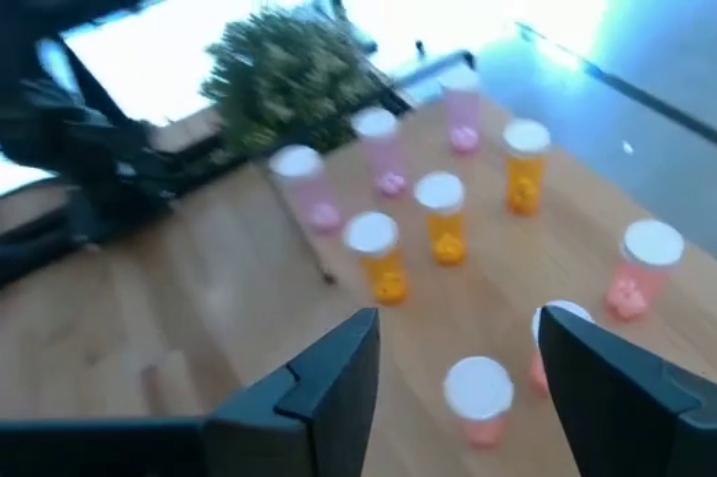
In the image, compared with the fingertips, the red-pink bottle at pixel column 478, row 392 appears lower.
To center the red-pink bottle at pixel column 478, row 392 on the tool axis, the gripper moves 1 centimetre to the right and 5 centimetres down.
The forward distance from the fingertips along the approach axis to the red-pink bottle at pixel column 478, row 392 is 4 centimetres.
